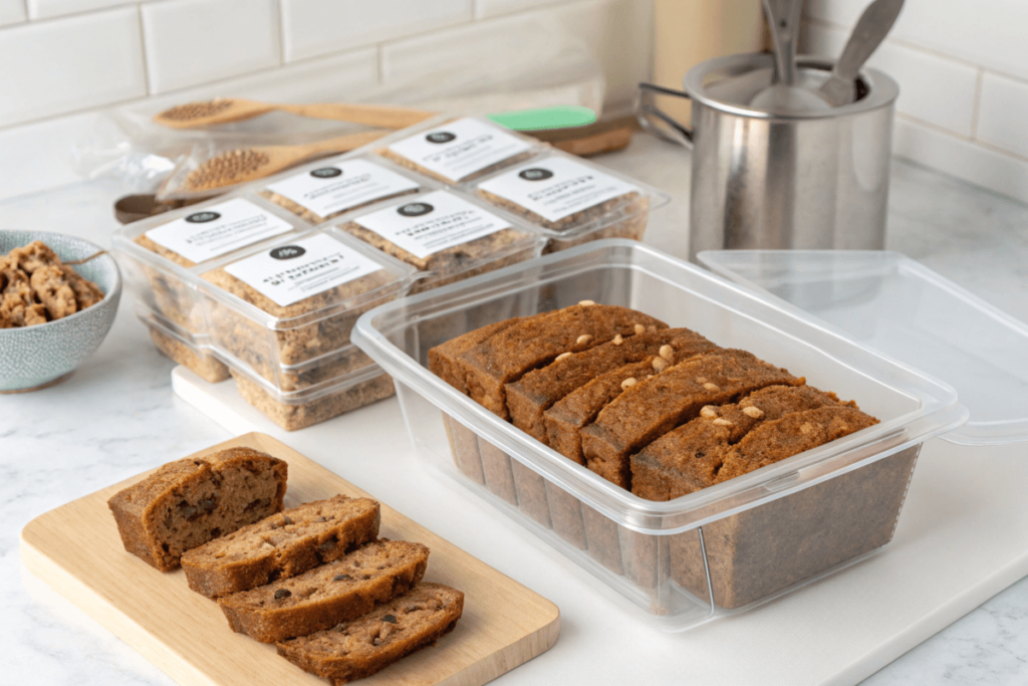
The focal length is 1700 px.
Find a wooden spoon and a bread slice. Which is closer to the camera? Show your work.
Wooden spoon: pixel (256, 108), depth ≈ 111.0 cm
Bread slice: pixel (714, 441), depth ≈ 76.9 cm
Comparison: 76.9 < 111.0
Answer: bread slice
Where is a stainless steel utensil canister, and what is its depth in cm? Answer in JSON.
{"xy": [781, 160], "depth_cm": 97.3}
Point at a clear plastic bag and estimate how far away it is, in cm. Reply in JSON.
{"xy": [434, 90], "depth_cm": 121.3}
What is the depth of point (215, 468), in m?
0.80
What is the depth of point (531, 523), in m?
0.82
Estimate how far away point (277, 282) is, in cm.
89.0
